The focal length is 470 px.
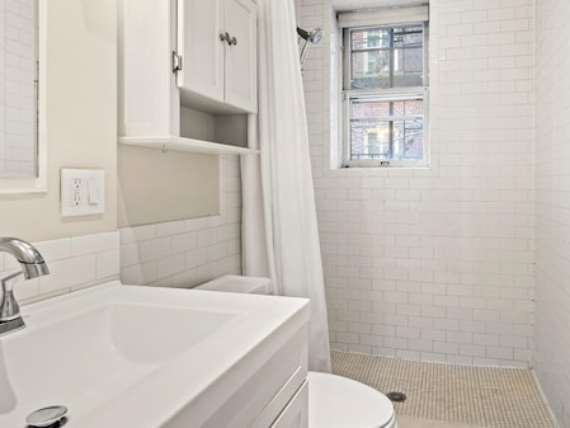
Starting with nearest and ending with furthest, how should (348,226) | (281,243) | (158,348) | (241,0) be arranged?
(158,348) → (241,0) → (281,243) → (348,226)

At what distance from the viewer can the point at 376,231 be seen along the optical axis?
301 centimetres

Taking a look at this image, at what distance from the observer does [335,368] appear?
112 inches

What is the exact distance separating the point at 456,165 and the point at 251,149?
1.48m

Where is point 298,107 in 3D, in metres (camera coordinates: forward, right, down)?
(2.01, 0.06, -0.46)

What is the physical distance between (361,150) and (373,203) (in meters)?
0.42

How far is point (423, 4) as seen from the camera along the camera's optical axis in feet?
9.93

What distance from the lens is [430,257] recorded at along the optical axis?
2.93 meters

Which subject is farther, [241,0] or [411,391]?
[411,391]

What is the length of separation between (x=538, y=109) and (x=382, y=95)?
0.95m

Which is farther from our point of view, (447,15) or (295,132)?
(447,15)

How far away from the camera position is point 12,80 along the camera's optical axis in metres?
1.00

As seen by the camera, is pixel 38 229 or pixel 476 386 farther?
pixel 476 386

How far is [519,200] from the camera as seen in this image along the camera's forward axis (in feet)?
9.03

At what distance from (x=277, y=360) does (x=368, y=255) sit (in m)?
2.19

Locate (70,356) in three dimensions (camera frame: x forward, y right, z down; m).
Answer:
(0.96, -0.44, 0.29)

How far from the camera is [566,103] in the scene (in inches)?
79.5

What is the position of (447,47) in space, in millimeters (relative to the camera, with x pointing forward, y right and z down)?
(2828, 977, -1001)

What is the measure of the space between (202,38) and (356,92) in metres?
1.87

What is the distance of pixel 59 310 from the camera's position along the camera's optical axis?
3.32ft

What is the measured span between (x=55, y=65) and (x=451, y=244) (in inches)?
95.9

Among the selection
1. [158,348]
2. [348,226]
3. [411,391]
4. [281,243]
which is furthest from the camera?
[348,226]

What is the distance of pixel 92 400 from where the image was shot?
88 cm
